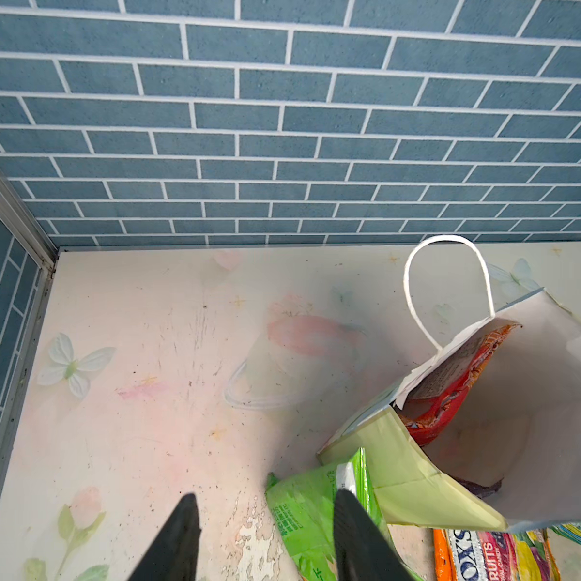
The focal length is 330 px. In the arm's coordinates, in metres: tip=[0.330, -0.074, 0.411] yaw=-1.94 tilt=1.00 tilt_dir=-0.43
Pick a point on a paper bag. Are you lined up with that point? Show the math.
Paper bag: at (567, 402)
Spot straight below the gripper: (236, 509)
Gap right in the image ≈ 0.338 m
Gap up in the image ≈ 0.091 m
Image right, in the arm's axes = (cos(yaw), sin(yaw)) = (cos(-1.94), sin(-1.94)) = (-0.361, -0.933)
Image up, in the arm's axes = (-sin(yaw), cos(yaw)) = (0.933, -0.361)
Move = gap right × image right + gap up × image up = 0.338 × (-0.361, -0.933) + 0.091 × (0.933, -0.361) = (-0.037, -0.348) m
Target = tip + move = (0.330, -0.074) + (-0.037, -0.348) = (0.293, -0.422) m
Distance to move = √((-0.037)² + (-0.348)²) = 0.350 m
Lined up (within 0.02 m)? 0.350 ≥ 0.02, so no
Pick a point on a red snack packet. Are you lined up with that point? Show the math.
Red snack packet: at (452, 397)
Spot straight below the gripper: (236, 509)
Gap right in the image ≈ 0.209 m
Gap up in the image ≈ 0.091 m
Image right, in the arm's axes = (cos(yaw), sin(yaw)) = (cos(-1.94), sin(-1.94)) = (-0.361, -0.933)
Image up, in the arm's axes = (-sin(yaw), cos(yaw)) = (0.933, -0.361)
Move = gap right × image right + gap up × image up = 0.209 × (-0.361, -0.933) + 0.091 × (0.933, -0.361) = (0.009, -0.228) m
Target = tip + move = (0.330, -0.074) + (0.009, -0.228) = (0.339, -0.302) m
Distance to move = √(0.009² + (-0.228)²) = 0.228 m
Lined up (within 0.02 m)? 0.228 ≥ 0.02, so no
